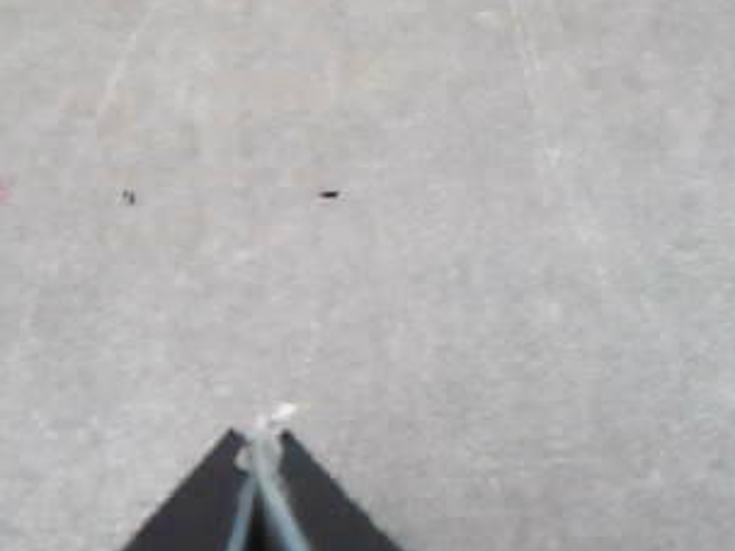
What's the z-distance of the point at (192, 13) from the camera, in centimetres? Roughly 34.2 centimetres.
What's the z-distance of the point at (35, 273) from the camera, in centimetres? Roughly 26.1 centimetres.
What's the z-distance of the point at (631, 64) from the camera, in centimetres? Roughly 34.8 centimetres.
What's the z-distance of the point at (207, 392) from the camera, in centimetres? Roughly 24.4 centimetres.
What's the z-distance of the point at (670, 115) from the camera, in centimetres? Roughly 33.2 centimetres.
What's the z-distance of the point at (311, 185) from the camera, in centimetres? Roughly 29.4 centimetres.
